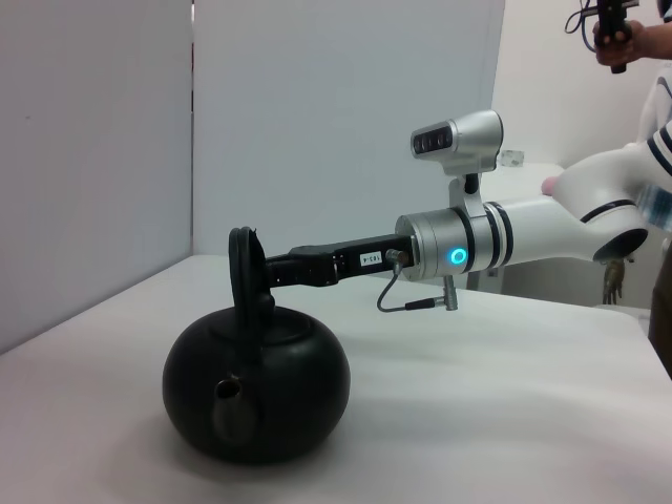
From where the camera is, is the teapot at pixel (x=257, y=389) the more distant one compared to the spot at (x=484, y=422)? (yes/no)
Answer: no
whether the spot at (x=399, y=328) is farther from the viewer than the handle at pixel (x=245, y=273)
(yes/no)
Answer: yes
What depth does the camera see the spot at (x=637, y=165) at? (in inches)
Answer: 20.5
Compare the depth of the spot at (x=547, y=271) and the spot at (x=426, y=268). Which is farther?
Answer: spot at (x=547, y=271)
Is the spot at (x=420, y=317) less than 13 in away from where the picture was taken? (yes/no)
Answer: no
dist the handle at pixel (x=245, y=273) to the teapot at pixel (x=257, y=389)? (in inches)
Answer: 3.1
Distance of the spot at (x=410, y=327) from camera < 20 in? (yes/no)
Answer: no
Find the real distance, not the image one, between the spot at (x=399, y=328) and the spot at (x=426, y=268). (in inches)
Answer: 8.3
